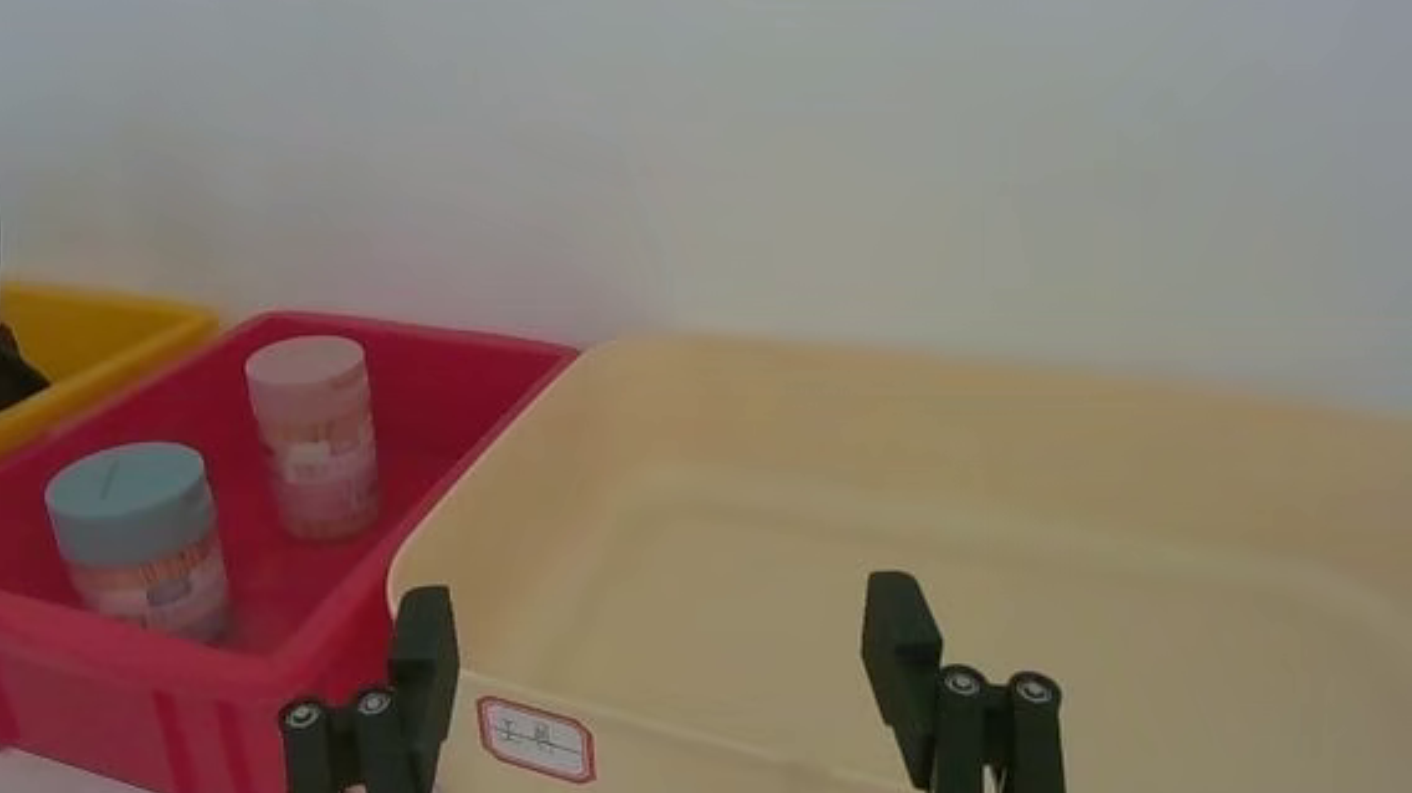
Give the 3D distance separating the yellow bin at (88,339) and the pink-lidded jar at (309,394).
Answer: Roughly 20.8 cm.
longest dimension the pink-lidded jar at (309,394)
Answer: Roughly 8.8 cm.
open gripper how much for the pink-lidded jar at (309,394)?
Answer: Roughly 4.4 cm.
